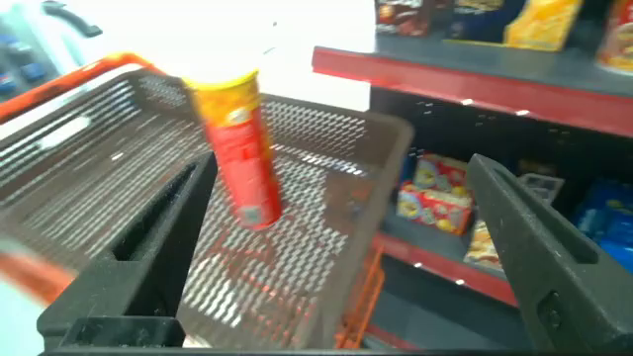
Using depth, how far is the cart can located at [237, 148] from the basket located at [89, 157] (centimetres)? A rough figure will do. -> 38
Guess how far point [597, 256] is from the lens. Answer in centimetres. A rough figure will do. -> 8
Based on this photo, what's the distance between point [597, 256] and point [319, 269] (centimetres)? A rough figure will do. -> 34
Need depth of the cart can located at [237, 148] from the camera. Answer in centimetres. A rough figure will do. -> 34
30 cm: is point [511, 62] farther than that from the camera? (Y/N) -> Y.
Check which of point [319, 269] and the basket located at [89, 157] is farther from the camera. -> basket located at [89, 157]
